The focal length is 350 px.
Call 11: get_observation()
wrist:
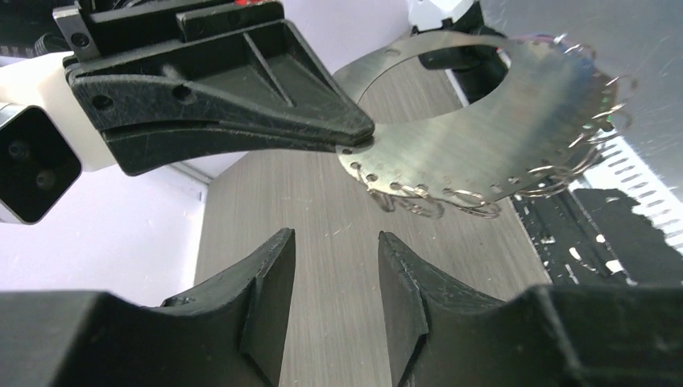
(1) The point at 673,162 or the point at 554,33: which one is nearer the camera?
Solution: the point at 673,162
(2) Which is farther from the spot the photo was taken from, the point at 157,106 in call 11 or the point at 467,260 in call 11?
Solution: the point at 467,260 in call 11
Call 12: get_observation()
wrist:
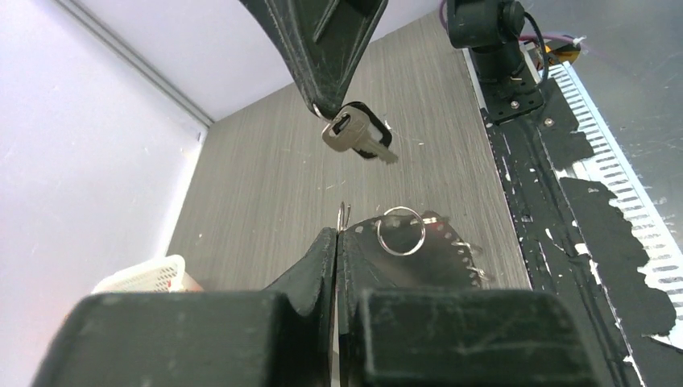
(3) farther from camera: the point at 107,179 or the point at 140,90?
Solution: the point at 140,90
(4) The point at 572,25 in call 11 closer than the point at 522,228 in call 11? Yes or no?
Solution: no
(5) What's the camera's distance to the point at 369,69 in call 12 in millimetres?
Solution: roughly 742 mm
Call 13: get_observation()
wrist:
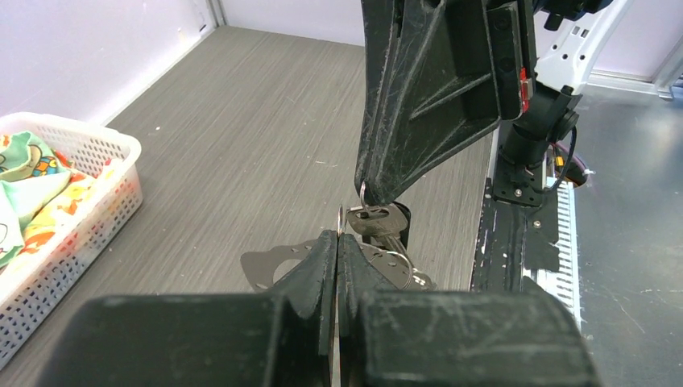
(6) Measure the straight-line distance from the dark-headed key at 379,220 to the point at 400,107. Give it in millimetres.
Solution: roughly 47 mm
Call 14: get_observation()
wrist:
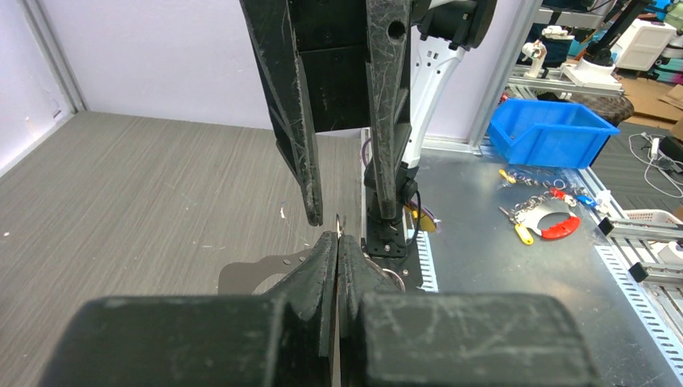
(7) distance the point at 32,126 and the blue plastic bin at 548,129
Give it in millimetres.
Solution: roughly 1156 mm
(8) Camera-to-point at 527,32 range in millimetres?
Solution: roughly 719 mm
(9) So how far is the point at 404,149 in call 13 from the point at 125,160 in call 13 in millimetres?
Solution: roughly 503 mm
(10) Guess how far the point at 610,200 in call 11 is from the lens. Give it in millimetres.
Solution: roughly 356 mm
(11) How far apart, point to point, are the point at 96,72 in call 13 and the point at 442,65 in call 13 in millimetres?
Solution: roughly 753 mm
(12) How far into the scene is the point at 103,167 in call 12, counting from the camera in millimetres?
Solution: roughly 753 mm
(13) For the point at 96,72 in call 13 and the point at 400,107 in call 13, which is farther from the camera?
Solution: the point at 96,72 in call 13
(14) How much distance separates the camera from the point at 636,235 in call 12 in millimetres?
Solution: roughly 341 mm
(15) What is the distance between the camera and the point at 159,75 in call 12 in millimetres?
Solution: roughly 918 mm
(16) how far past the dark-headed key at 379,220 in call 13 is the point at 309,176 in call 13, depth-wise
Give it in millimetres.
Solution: roughly 422 mm
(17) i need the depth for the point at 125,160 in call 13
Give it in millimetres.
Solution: roughly 506 mm
